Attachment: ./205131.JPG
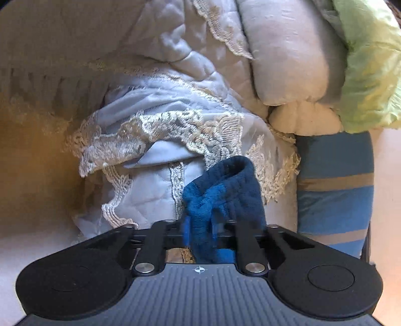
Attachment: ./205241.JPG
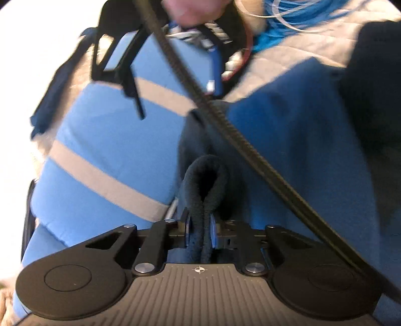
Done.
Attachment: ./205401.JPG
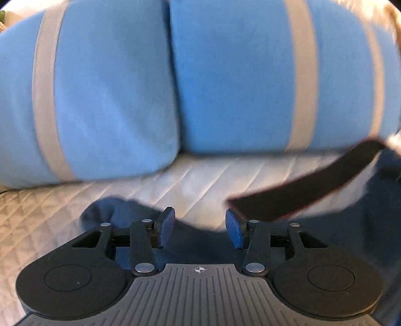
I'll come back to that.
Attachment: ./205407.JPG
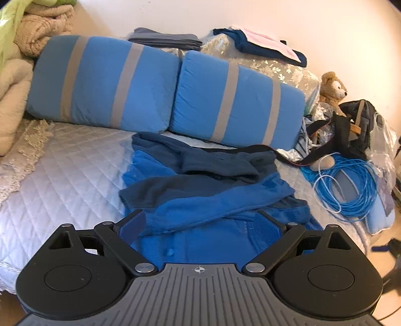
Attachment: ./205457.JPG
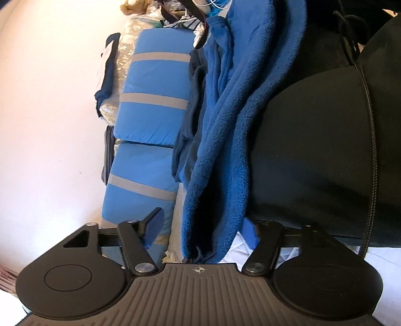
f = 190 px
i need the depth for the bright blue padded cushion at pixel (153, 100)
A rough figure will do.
The bright blue padded cushion at pixel (153, 100) sits about 75 centimetres away.

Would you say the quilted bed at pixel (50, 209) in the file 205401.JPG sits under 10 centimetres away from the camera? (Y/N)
N

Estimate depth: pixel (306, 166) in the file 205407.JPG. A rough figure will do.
Maybe 75 centimetres.

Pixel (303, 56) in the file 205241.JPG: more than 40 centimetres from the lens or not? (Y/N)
N

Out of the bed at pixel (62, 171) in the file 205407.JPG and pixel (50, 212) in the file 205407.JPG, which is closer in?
Going with pixel (50, 212) in the file 205407.JPG.

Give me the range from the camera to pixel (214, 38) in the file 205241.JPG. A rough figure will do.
Estimated at 15 centimetres.

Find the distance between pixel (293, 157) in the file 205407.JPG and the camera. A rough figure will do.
It's about 77 centimetres away.

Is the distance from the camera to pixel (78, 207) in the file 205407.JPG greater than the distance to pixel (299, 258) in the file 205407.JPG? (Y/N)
Y

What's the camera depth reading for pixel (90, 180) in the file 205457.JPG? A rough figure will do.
Maybe 106 centimetres.

